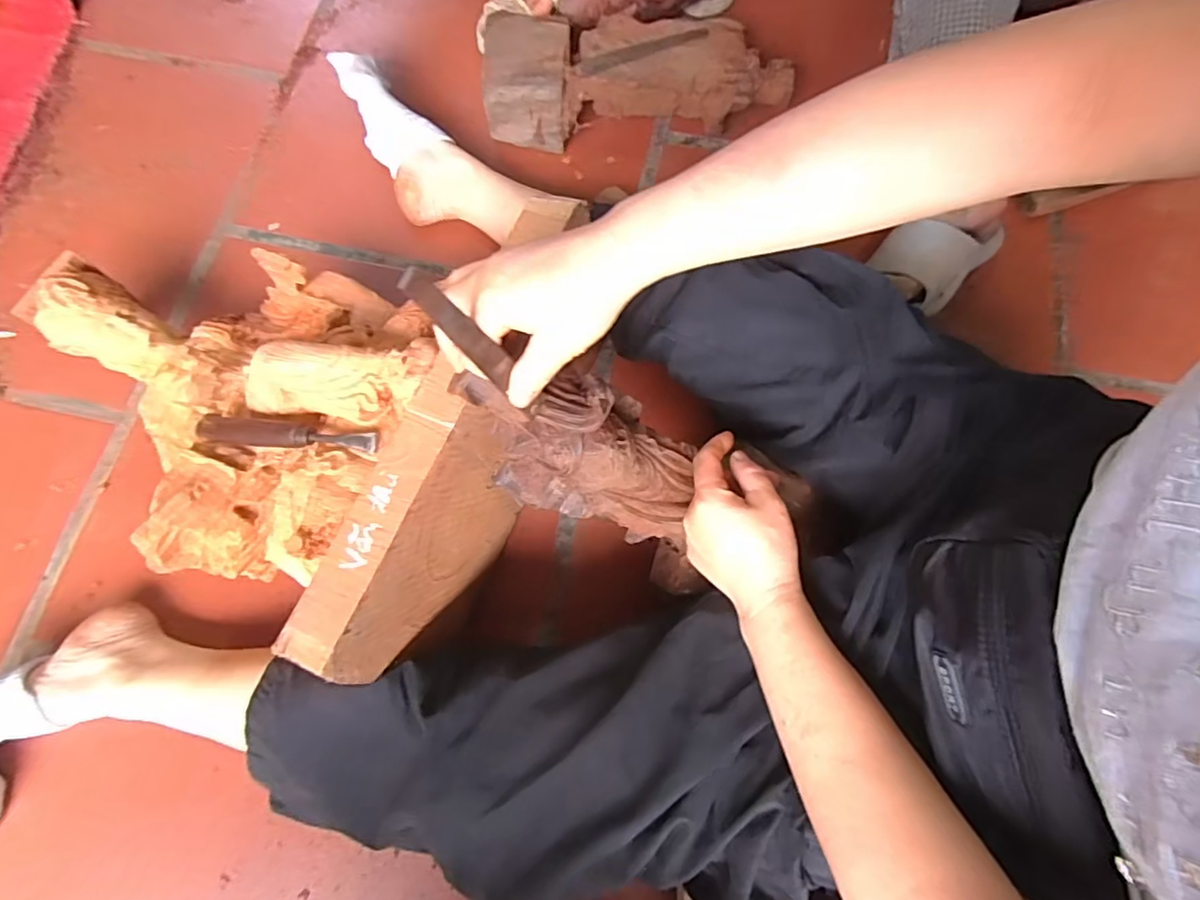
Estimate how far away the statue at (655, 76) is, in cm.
73.3
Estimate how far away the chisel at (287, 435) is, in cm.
48.4
